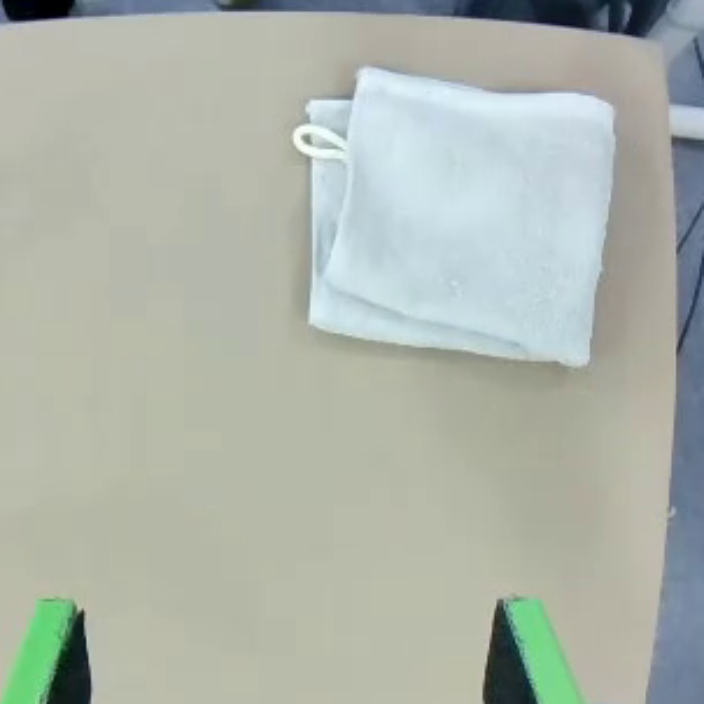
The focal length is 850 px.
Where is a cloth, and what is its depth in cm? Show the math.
Position in the image: (458, 224)
Endpoints: (313, 197), (604, 234)
Size in the image = sqrt((604 - 313)^2 + (234 - 197)^2) = 293 px
Real size ≈ 18.7 cm
Depth = focal length * real size / size in the image = 850 * 18.7 / 293 = 54.2 cm
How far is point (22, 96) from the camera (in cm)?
55.1
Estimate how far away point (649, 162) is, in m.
0.515
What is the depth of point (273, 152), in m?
0.537
